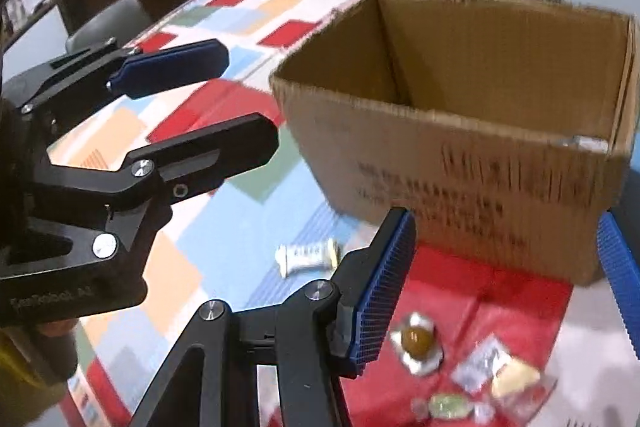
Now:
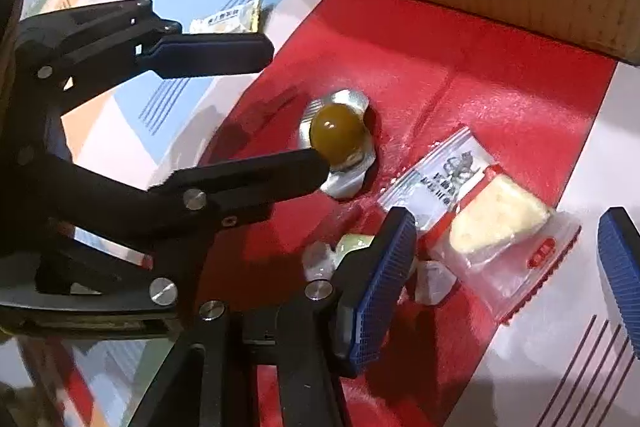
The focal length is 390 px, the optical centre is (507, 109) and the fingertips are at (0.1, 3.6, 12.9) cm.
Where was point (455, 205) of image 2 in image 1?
[492, 375]
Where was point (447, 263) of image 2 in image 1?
[491, 403]
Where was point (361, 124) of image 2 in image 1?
[432, 336]
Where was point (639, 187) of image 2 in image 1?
[590, 359]
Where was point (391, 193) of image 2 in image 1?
[455, 372]
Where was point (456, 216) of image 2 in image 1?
[492, 380]
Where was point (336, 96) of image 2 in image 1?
[412, 319]
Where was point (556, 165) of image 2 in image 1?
[542, 349]
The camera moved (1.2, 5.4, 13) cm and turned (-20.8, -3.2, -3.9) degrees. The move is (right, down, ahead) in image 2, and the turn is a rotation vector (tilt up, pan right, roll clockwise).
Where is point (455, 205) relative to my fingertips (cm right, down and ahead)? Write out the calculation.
Match in image 1: (492, 375)
Lens distortion: too large to triangulate
Depth by eye ~ 12.8 cm
Right of the camera = (x - centre x) * depth / focal length = (455 - 507) * 12.8 / 390 = -1.7 cm
Down from the camera = (y - centre y) * depth / focal length = (205 - 109) * 12.8 / 390 = 3.2 cm
Offset = (right, down, depth) - fingertips = (-1.7, 3.2, 12.8) - (0.1, 3.6, 12.9) = (-1.8, -0.4, -0.1) cm
Would closing now pinch that exact spot? yes
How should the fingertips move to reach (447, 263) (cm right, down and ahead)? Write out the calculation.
Match in image 1: (491, 403)
Lens distortion: too large to triangulate
Depth by eye ~ 12.1 cm
Right of the camera ~ -2.0 cm
Down from the camera ~ 5.1 cm
Offset = (right, down, depth) - fingertips = (-2.0, 5.1, 12.1) - (0.1, 3.6, 12.9) = (-2.1, 1.5, -0.8) cm
Would closing now pinch that exact spot? maybe
